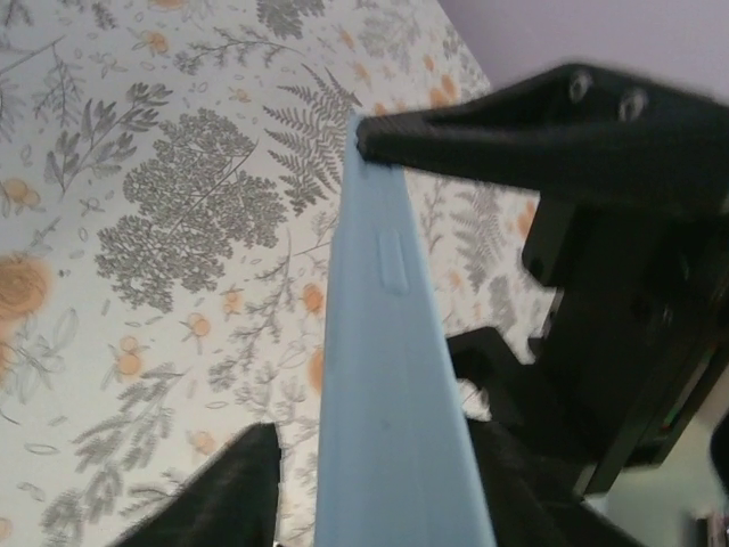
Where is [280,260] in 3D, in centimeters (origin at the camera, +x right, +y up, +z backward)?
(-6.0, 0.9, -35.7)

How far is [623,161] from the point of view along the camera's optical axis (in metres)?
0.100

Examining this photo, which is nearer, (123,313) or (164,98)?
(123,313)

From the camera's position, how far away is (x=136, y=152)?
0.302 meters

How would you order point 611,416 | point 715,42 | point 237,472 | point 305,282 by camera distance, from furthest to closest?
point 715,42 → point 305,282 → point 611,416 → point 237,472

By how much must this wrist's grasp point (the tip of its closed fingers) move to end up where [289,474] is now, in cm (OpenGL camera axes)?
(-5.0, -9.6, -22.3)

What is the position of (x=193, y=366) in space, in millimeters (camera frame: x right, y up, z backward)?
(-102, -55, -293)

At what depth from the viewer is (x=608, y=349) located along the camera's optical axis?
141 mm

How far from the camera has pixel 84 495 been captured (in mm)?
239

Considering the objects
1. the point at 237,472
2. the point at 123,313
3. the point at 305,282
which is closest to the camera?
the point at 237,472

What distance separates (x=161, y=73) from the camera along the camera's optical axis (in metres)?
0.327

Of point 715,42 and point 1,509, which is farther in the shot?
point 715,42

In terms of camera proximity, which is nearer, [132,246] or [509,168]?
[509,168]

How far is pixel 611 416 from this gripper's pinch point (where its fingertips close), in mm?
81

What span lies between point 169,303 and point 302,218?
127 millimetres

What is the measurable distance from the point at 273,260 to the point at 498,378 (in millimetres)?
219

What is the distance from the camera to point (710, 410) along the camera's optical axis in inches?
5.55

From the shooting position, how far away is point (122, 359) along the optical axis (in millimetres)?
266

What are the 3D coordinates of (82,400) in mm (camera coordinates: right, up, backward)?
(-143, -64, -248)

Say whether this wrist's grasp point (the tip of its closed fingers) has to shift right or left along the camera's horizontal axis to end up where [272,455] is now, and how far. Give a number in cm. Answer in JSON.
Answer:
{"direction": "left", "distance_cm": 1.7}

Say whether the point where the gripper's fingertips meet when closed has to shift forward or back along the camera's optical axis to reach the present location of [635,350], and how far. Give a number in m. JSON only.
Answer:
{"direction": "forward", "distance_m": 0.037}

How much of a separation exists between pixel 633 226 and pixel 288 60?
35.1 cm

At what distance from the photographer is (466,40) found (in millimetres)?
690

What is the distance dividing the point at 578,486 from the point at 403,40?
1.707 feet

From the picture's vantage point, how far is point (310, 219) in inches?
15.24

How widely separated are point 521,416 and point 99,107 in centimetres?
28.8

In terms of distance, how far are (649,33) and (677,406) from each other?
643 millimetres
